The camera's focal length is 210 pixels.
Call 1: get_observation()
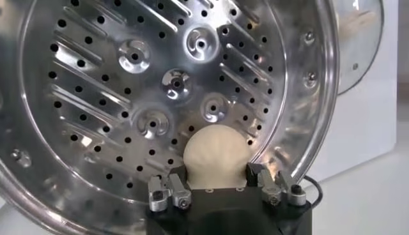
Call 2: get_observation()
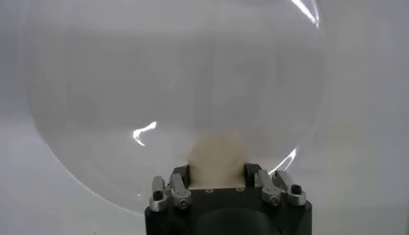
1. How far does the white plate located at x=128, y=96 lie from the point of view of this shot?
About 22.5 cm.
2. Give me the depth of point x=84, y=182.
About 22.9 cm.
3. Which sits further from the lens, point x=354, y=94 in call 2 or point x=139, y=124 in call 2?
Point x=354, y=94 in call 2.
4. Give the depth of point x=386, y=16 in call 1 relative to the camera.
About 45.9 cm.
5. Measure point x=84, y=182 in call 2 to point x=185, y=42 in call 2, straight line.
About 18.9 cm.
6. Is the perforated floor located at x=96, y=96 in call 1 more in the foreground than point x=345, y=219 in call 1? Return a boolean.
True
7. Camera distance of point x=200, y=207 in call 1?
About 14.3 cm.
